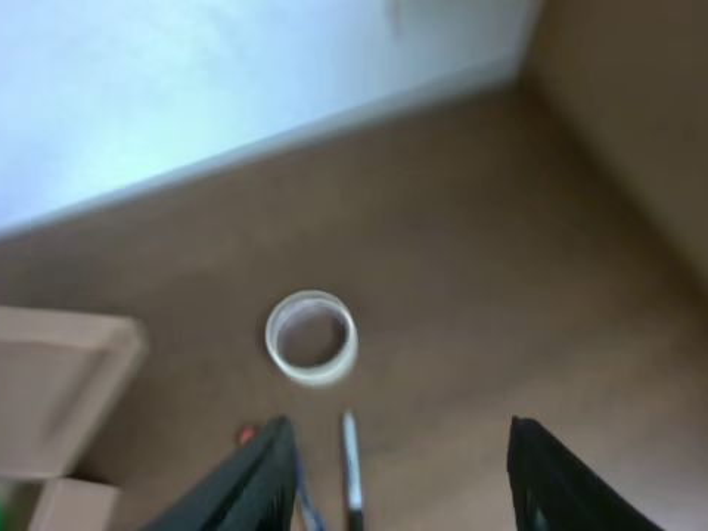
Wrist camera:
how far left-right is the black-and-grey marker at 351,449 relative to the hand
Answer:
0.053 meters left
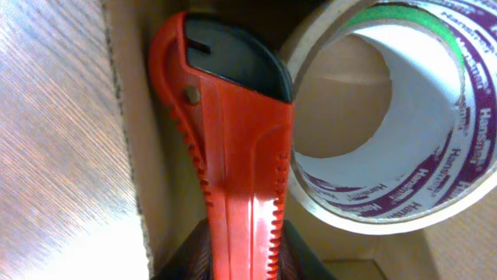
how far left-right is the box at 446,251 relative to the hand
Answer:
0.160 meters right
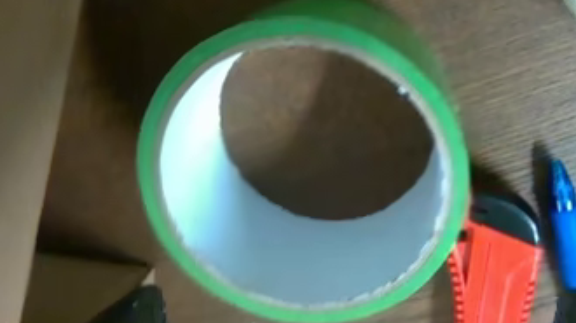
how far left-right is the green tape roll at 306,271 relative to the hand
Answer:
0.019 meters left
